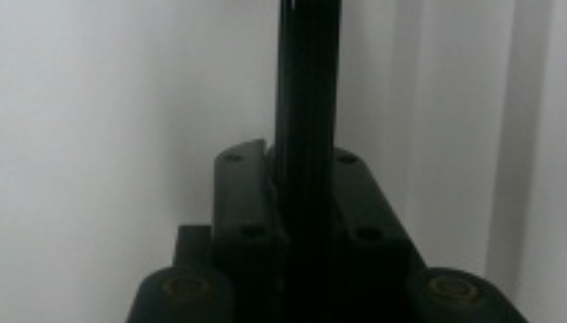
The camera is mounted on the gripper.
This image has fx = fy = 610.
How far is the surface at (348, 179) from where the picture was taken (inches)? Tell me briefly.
From where the picture was taken, the surface at (348, 179) is about 3.9 in away.
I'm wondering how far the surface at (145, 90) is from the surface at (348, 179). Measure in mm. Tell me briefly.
The distance separating the surface at (348, 179) and the surface at (145, 90) is roughly 76 mm.
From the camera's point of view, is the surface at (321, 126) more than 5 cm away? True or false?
true
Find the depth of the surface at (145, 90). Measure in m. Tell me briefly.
The range from the camera to the surface at (145, 90) is 0.155 m.
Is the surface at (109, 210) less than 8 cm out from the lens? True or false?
false
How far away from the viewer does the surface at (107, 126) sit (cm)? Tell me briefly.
The surface at (107, 126) sits 15.6 cm from the camera.
